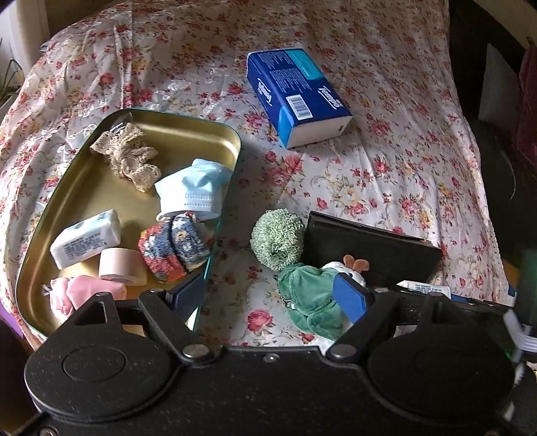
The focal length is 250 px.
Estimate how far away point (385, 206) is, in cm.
32.7
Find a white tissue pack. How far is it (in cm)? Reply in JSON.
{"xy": [86, 238], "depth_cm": 18.5}
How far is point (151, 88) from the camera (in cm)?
32.9
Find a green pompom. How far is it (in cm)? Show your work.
Position in the image: (277, 238)
Endpoints: (271, 269), (283, 208)
Span in pixels = sqrt((283 - 271)^2 + (269 - 208)^2) = 62 px
Real span: about 6.3 cm
Distance = focal length * real span / span in pixels = 250 * 6.3 / 62 = 25.4 cm
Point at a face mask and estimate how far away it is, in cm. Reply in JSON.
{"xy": [193, 191], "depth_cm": 22.4}
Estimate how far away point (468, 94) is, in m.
0.709
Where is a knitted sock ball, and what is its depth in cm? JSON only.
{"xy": [175, 247], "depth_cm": 20.6}
